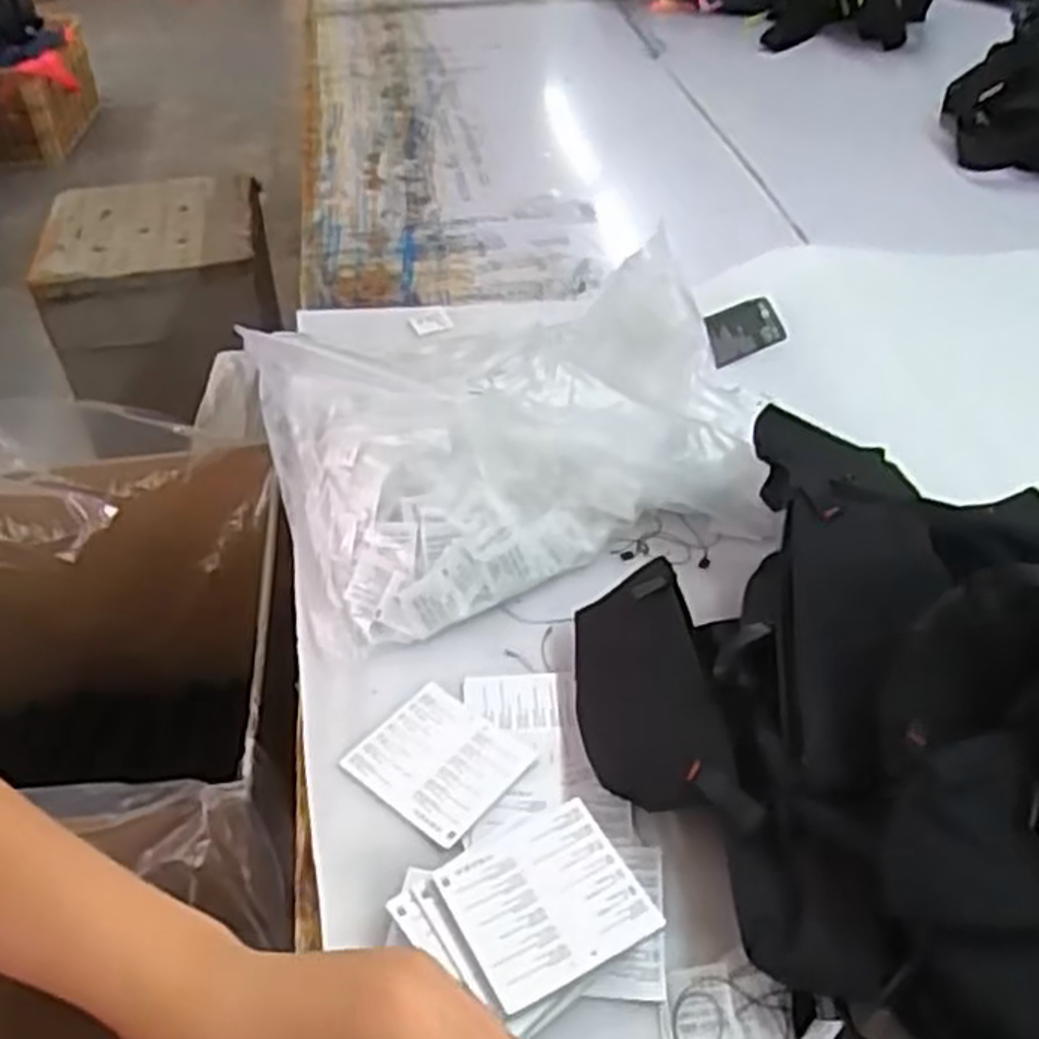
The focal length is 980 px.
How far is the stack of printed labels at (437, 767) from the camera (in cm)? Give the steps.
Endpoints: (387, 717), (493, 807)
Real size ~ 9.1 cm
Apparent size = sqrt((493 - 387)**2 + (807 - 717)**2) = 139 px
Depth = focal length * real size / apparent size = 980 * 9.1 / 139 = 64.2 cm
